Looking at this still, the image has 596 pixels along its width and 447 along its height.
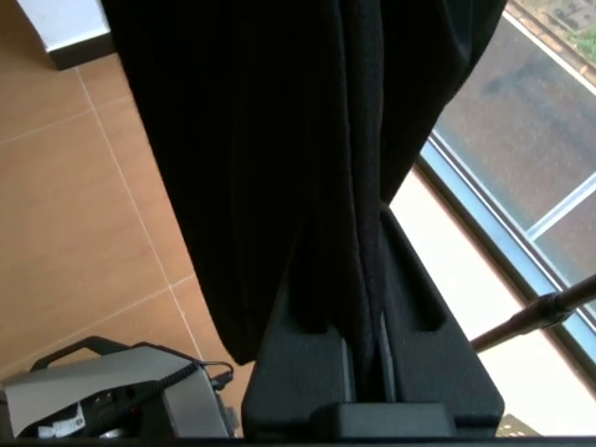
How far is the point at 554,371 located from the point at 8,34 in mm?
2358

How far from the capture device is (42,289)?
48.51 inches

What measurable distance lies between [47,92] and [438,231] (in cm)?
153.8

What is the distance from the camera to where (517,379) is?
3.726 ft

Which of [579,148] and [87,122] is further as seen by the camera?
[87,122]

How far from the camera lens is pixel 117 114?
4.974 feet

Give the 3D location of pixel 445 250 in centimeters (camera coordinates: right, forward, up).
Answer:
(48.8, 130.0, -8.8)

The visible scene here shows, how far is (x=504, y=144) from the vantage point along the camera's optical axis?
4.074 ft

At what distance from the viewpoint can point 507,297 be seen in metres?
1.23

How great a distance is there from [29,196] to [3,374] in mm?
566

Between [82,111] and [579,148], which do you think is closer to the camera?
[579,148]

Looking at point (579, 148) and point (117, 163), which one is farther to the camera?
point (117, 163)

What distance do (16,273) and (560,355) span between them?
5.478ft

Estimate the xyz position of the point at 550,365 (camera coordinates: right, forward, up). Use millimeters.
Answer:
(756, 1150, -425)

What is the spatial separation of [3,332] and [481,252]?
4.818 feet

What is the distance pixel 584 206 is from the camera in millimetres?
1103

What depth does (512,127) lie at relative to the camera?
3.872 ft

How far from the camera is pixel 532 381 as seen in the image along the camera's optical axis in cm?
113.3

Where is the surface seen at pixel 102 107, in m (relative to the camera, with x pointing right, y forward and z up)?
(-0.729, 1.531, 0.435)

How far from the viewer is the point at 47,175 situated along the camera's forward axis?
4.606 feet

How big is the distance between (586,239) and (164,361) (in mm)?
1217
